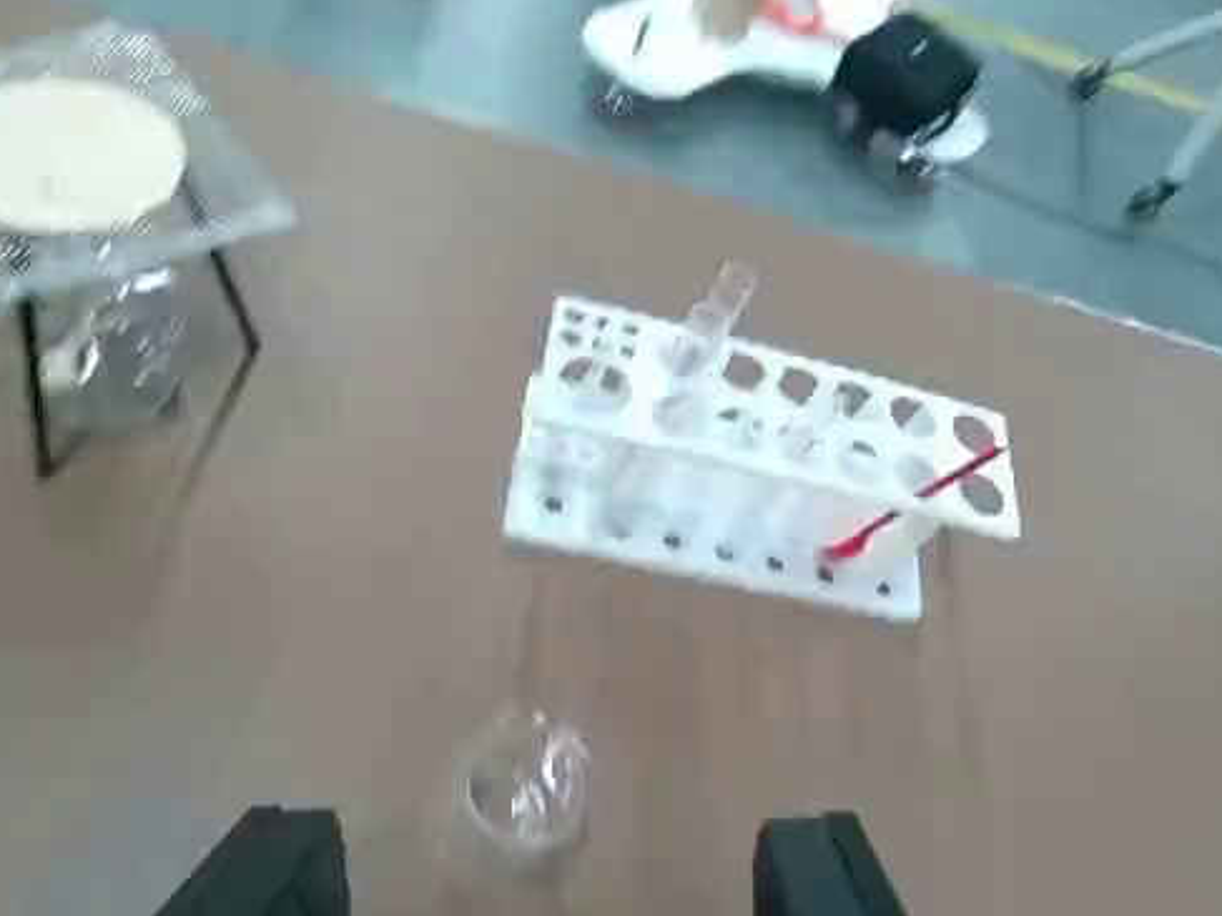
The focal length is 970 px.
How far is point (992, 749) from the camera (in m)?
0.479
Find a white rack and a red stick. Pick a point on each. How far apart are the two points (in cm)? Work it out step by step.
White rack: at (731, 493), depth ~ 45.4 cm
Red stick: at (854, 543), depth ~ 47.1 cm
Gap across the image ~ 6.6 cm
Depth gap = 47.1 - 45.4 = 1.7 cm
Total distance = sqrt(gap across the image**2 + depth gap**2) = sqrt(6.6**2 + 1.7**2) = 6.8 cm
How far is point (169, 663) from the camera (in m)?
0.393
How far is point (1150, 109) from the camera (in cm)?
252.3
